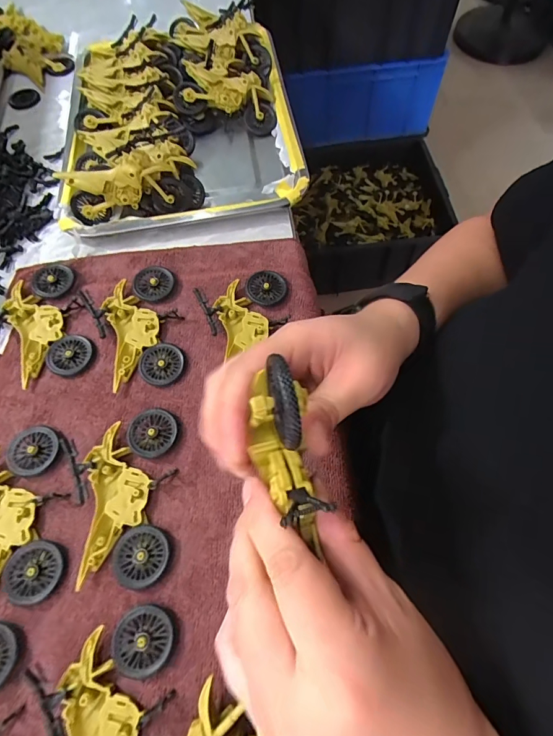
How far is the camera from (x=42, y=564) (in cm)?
30.1

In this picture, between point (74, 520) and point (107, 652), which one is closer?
point (107, 652)

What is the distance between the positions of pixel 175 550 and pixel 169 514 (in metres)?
0.025

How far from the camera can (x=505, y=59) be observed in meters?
1.934

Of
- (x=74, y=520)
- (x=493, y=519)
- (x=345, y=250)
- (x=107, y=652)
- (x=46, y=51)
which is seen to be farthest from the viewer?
(x=345, y=250)

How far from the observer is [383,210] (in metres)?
1.123

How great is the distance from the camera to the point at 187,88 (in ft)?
1.451

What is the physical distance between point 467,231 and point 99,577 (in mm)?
382

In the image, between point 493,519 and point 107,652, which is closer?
point 493,519

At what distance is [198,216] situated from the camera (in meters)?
0.399

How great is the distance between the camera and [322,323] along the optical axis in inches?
8.40

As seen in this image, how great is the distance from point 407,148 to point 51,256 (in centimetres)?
115.3

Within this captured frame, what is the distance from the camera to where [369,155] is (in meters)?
1.189

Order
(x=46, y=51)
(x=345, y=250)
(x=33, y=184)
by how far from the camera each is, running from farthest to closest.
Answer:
1. (x=345, y=250)
2. (x=46, y=51)
3. (x=33, y=184)

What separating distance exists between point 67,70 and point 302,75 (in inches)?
26.91

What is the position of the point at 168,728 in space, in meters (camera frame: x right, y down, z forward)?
(-0.062, 0.210, 0.262)

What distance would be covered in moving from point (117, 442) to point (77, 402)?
0.054 m

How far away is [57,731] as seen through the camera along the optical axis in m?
0.261

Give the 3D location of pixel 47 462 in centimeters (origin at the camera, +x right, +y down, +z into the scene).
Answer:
(-17.3, 7.0, 32.6)

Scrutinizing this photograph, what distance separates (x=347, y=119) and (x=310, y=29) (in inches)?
12.18

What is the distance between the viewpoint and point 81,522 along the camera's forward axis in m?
0.314

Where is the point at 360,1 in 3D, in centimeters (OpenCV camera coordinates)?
(19.3, -84.4, 83.5)

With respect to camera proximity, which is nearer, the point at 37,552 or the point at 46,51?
the point at 37,552
